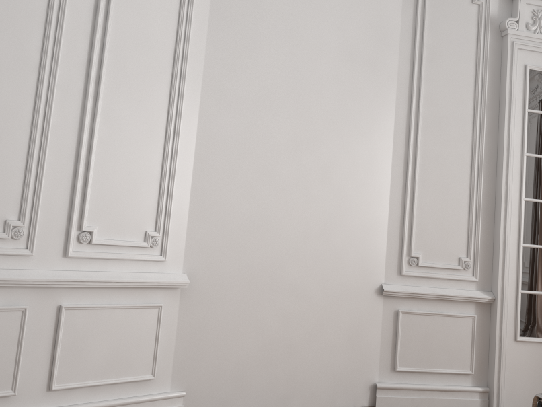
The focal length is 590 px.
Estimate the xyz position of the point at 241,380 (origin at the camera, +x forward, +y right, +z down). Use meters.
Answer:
(3.66, -0.18, 1.06)

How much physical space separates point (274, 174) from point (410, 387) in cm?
175

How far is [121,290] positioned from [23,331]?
1.76 ft

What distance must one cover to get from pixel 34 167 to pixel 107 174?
1.26 ft

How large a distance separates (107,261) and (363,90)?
2083 mm

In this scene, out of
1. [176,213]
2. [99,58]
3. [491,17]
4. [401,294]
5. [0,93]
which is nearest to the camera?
[0,93]

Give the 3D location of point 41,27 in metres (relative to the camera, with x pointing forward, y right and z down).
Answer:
(2.89, -1.13, -0.87)

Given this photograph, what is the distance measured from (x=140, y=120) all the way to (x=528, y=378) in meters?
3.23

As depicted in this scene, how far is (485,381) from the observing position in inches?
169

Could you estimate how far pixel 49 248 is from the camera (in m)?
2.95

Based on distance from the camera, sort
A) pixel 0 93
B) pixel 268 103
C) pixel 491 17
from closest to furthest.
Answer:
pixel 0 93 → pixel 268 103 → pixel 491 17

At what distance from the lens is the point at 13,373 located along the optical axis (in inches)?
112

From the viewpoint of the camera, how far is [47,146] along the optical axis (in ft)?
9.55

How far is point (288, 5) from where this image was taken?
3839 mm

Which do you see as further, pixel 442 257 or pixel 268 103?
pixel 442 257

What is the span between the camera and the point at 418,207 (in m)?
4.24

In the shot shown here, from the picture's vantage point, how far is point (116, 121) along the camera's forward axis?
318 cm

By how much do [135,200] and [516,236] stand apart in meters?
2.75

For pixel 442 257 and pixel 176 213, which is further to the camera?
pixel 442 257

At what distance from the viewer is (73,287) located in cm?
304

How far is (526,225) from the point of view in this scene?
436 centimetres

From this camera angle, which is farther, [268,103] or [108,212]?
[268,103]

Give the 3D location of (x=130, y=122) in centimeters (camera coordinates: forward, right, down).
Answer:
(324, -77, -45)
